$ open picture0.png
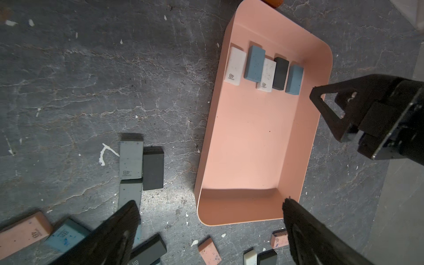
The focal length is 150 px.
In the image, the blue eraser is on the right.
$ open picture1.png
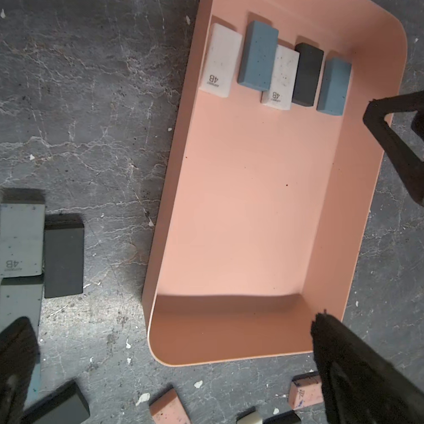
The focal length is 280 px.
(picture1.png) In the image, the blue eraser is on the right.
